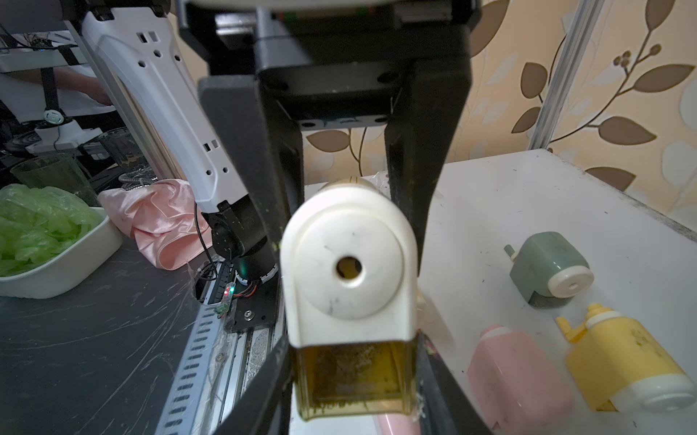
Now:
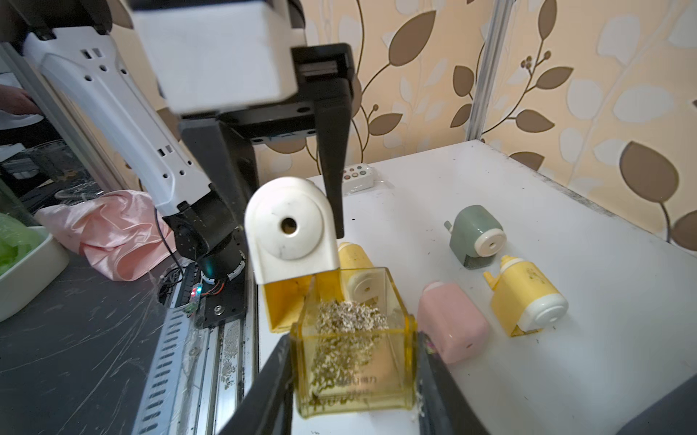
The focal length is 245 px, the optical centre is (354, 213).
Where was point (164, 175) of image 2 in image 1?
[208, 172]
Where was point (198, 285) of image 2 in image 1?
[232, 284]
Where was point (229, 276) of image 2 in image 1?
[262, 279]
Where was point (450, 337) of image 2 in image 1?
[519, 407]
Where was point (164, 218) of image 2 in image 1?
[204, 214]
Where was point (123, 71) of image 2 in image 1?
[177, 57]
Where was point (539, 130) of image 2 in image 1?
[633, 143]
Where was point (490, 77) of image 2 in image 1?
[568, 76]
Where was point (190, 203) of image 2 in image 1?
[230, 203]
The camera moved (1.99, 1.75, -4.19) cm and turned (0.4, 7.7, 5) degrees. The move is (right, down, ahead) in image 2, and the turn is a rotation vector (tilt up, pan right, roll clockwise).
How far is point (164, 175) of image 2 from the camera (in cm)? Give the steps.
Match in image 1: (208, 172)
Lens distortion: small
Without the rotation = (208, 172) rotated by (-0.4, -7.7, -5) degrees = (156, 185)
Disparity in y = 185 - 175 = 10 px
Pixels from centre = 185 - 213 = -28 px
Depth = (focal length × move down - pixels from centre × move ahead) / disparity = (245 × 1.75 - (-28) × (-4.19)) / 10 = (428.75 - 117.32) / 10 = 311.43 / 10 = 31.1 cm
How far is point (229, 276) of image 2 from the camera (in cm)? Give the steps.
Match in image 1: (262, 279)
Lens distortion: small
Without the rotation = (262, 279) rotated by (-0.4, -7.7, -5) degrees = (229, 295)
Disparity in y = 295 - 276 = 19 px
Pixels from centre = 295 - 213 = 82 px
Depth = (focal length × move down - pixels from centre × move ahead) / disparity = (245 × 1.75 - 82 × (-4.19)) / 19 = (428.75 - (-343.58)) / 19 = 772.33 / 19 = 40.6 cm
